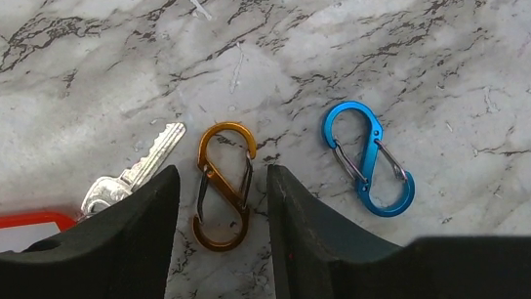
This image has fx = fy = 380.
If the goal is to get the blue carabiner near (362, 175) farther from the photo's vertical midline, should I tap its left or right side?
Left.
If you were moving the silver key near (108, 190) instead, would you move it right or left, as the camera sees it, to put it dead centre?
Right.
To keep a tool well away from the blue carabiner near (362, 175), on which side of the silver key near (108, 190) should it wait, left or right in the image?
Left.
